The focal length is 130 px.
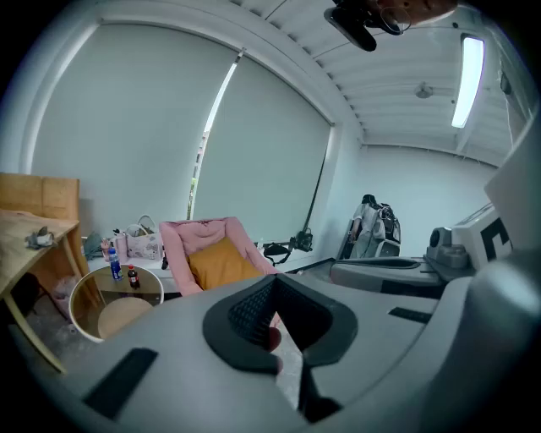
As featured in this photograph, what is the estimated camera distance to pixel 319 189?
2081 millimetres

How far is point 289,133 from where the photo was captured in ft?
4.64

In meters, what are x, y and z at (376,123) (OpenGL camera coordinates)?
(1.934, 1.707, -1.670)

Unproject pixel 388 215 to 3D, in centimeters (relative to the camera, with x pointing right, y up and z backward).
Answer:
(132.3, -0.8, -116.5)

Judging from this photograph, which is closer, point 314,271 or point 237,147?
point 237,147

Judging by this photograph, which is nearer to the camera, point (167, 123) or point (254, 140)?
point (167, 123)

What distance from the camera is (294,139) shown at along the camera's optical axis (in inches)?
58.71

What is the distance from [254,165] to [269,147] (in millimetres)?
273

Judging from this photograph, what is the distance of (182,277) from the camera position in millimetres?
478

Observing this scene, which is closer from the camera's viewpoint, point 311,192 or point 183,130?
point 183,130

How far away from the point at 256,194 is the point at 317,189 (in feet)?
3.96

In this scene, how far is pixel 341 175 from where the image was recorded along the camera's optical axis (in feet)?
6.67

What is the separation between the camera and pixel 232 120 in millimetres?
987

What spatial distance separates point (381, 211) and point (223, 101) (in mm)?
1959

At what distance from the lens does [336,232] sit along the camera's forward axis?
254.2 cm

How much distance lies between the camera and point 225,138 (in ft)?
3.31

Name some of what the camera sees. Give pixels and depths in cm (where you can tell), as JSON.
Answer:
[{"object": "seat", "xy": [190, 237], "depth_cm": 67.4}, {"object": "round table", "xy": [114, 300]}, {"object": "pillow", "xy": [222, 264], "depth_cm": 68.2}]

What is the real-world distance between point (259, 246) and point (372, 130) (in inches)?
122.64
